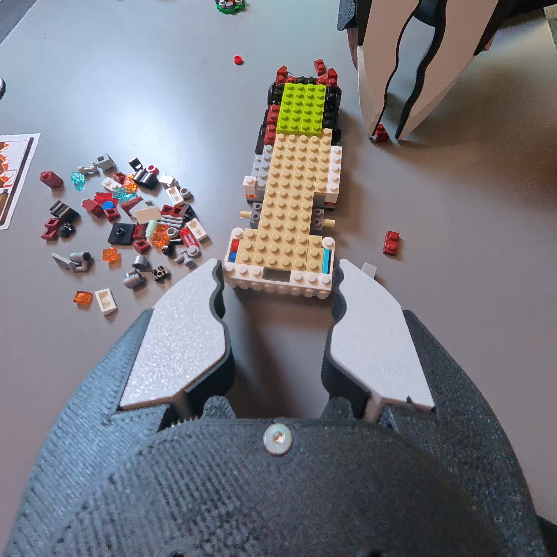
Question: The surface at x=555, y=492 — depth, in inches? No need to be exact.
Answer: Approximately 5 in.

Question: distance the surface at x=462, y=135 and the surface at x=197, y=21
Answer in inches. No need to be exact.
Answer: ~12 in

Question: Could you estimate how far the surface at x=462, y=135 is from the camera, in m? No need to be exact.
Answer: About 0.19 m from the camera.

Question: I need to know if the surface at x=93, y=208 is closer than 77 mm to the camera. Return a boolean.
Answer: False

